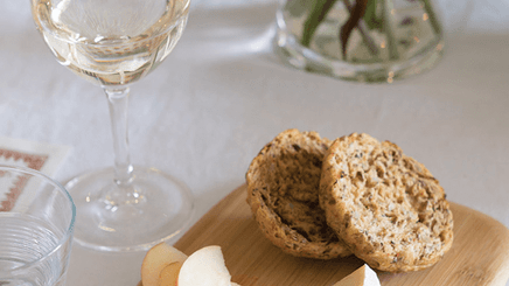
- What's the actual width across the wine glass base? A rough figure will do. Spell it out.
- seven centimetres
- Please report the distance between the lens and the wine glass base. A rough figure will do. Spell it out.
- sixty-seven centimetres
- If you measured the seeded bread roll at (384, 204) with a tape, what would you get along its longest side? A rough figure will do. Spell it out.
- eight centimetres
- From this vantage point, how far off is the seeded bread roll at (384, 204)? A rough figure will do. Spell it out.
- sixty-two centimetres
